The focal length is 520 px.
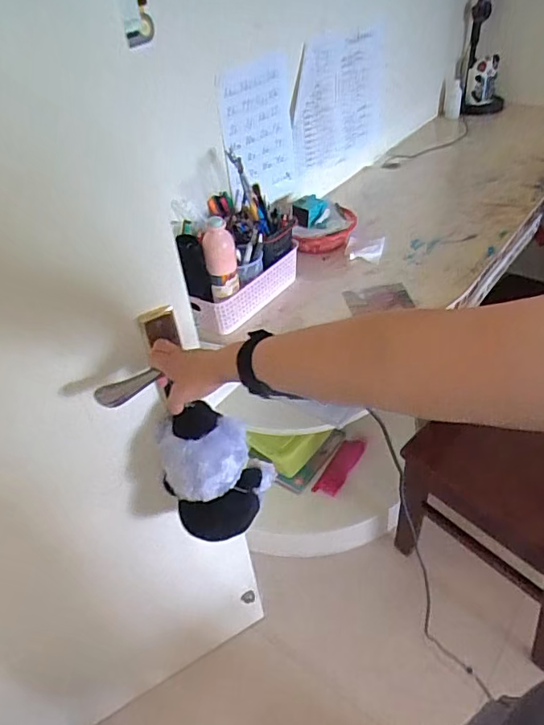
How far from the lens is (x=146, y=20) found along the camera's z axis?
723mm

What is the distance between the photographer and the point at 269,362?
0.491 m

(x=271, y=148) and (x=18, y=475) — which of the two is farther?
(x=271, y=148)

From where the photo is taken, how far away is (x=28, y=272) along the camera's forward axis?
58.7 cm

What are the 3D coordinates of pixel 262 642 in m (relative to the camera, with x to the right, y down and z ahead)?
(-0.023, 0.703, 1.301)

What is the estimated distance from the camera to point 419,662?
1.258 metres

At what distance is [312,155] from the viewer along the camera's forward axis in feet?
4.255

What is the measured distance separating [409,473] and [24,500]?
0.847 meters

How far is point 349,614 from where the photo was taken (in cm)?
134.8

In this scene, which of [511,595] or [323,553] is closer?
[511,595]

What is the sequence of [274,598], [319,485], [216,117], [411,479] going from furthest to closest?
[319,485] → [274,598] → [411,479] → [216,117]

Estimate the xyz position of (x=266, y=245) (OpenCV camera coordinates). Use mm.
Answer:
(-10, -217, 962)

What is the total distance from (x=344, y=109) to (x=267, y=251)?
67.8 cm

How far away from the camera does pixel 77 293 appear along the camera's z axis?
61.7cm

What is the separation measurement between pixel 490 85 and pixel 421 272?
1.194 m

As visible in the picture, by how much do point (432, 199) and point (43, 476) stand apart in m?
1.206

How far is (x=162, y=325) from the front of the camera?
0.675m

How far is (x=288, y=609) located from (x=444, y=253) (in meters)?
0.973

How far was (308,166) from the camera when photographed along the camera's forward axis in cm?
128.8

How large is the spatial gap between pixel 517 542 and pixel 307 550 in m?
0.568

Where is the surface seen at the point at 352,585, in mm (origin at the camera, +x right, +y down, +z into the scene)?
(217, 598, 1390)

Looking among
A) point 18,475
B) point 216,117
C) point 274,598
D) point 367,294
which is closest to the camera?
point 18,475

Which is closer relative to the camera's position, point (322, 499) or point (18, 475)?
point (18, 475)
